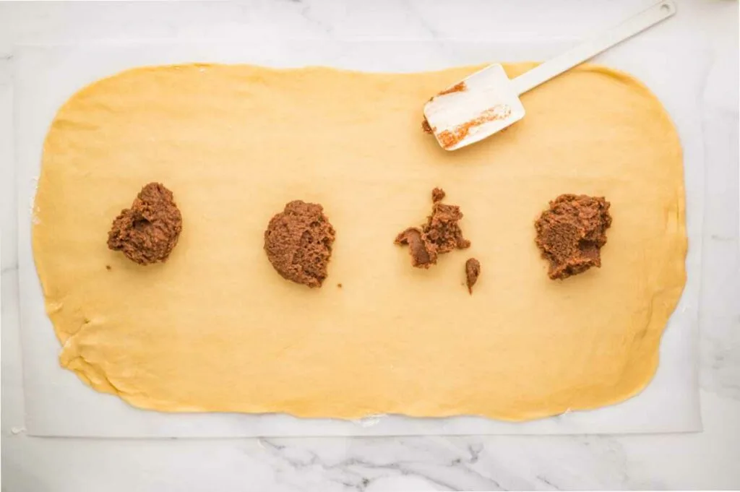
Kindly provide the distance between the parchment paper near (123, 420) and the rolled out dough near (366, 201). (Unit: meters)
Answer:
roughly 0.291 meters
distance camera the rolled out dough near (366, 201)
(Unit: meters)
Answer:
I'd estimate 0.673 meters.
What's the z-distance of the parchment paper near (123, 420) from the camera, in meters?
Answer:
It's roughly 0.683 meters from the lens.
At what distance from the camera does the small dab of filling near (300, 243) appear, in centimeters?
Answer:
I'd estimate 65.3 centimeters.
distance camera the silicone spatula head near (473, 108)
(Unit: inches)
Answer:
Around 26.3 inches.
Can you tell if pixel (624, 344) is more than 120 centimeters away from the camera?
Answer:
no
